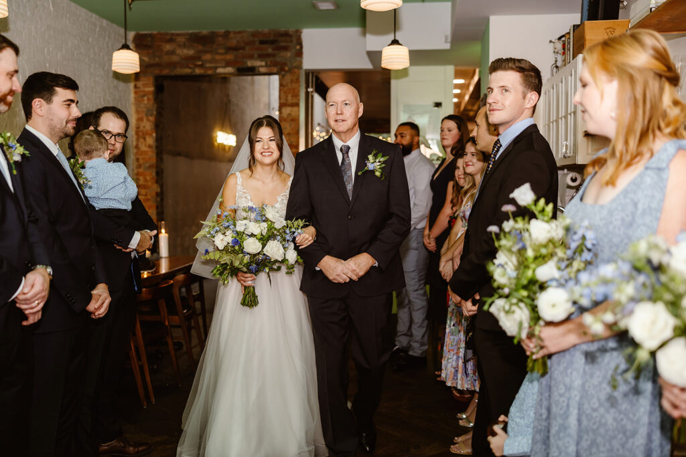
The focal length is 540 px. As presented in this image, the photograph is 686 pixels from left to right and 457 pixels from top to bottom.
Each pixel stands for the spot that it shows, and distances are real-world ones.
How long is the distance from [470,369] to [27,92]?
2998mm

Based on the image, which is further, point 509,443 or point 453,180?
point 453,180

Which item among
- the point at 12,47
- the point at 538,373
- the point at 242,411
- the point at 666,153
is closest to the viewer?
the point at 666,153

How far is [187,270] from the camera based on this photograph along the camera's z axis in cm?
480

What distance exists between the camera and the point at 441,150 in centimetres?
817

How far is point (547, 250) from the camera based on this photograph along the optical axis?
4.76ft

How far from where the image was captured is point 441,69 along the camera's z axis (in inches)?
310

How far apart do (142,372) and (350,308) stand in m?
2.35

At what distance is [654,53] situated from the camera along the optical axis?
1411mm

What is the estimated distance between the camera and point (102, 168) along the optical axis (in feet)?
10.1

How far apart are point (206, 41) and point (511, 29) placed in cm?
441

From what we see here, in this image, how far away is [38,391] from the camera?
2.42 m

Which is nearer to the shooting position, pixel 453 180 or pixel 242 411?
pixel 242 411

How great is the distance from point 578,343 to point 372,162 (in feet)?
5.64

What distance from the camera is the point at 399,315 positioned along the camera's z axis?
16.0ft

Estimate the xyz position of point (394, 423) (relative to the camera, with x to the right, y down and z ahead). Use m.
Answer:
(0.35, 1.30, 3.58)

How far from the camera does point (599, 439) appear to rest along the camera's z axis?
59.0 inches

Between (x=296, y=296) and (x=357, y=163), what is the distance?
882 mm

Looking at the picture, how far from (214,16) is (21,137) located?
16.6 feet

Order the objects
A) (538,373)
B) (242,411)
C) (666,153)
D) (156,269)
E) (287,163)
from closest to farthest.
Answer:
(666,153) < (538,373) < (242,411) < (287,163) < (156,269)

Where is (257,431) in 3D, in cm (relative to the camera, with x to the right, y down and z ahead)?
(-47, 111, 294)

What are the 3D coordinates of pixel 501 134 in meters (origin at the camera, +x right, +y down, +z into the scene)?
(0.71, -0.42, 2.38)

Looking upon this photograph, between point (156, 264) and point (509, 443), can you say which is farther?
point (156, 264)
